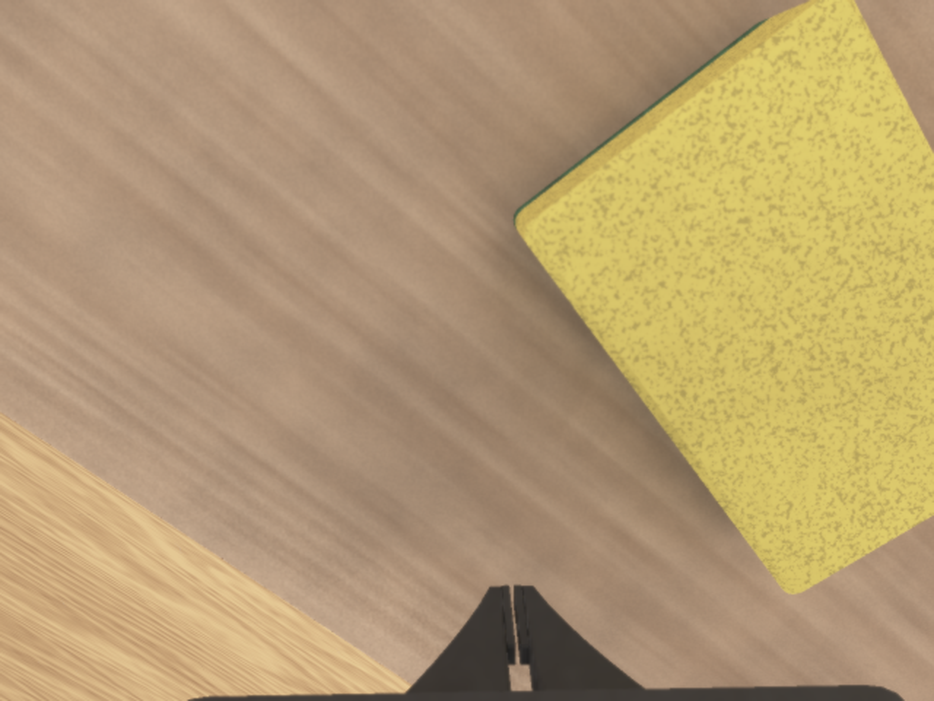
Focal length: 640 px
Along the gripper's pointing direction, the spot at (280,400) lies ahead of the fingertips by 0.9 inches.
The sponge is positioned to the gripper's right.
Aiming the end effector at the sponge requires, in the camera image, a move up.
